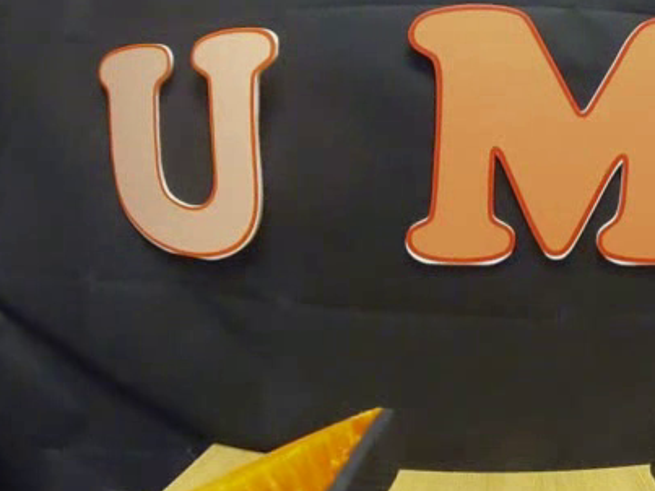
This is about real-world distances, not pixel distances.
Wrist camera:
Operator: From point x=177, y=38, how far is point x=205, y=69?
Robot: Roughly 7.1 cm
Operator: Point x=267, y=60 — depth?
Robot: Roughly 59.8 cm
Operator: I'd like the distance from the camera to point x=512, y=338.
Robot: Roughly 59.7 cm
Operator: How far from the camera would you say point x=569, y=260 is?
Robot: Roughly 54.4 cm
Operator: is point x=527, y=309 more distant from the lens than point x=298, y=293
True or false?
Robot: False
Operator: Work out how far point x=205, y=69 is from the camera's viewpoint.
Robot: Roughly 63.0 cm
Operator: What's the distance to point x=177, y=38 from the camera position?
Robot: Roughly 63.2 cm
